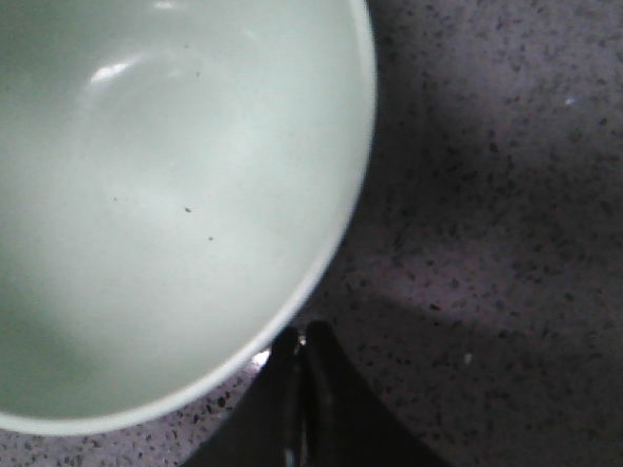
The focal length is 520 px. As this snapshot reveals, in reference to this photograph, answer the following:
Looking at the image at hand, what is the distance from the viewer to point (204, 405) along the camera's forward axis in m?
0.157

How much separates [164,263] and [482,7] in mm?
121

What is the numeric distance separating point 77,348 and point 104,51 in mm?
92

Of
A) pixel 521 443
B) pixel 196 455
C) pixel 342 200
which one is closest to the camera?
pixel 196 455

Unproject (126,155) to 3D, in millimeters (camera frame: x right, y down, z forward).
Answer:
(-59, -25, 165)

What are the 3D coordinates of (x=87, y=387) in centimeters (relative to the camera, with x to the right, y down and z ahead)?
(-5.0, 3.5, 11.7)

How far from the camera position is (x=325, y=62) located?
0.124m

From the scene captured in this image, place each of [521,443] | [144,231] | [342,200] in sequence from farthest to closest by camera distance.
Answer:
[144,231]
[521,443]
[342,200]

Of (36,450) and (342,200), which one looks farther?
(36,450)

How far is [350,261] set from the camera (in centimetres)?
15.3

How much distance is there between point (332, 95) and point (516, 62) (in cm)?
6.2

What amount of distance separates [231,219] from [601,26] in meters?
0.118

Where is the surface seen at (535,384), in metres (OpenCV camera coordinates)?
(0.059, 0.039, 0.140)

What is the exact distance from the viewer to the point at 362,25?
0.099m

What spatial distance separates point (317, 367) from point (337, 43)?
68mm

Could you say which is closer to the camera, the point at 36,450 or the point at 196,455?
the point at 196,455

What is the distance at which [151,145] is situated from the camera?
0.539ft

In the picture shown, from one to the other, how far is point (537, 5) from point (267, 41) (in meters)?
0.078

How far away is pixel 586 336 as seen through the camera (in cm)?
13.9

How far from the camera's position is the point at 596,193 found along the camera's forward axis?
142 mm

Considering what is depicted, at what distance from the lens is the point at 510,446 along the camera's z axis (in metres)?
0.139

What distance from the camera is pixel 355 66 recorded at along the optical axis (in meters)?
0.103
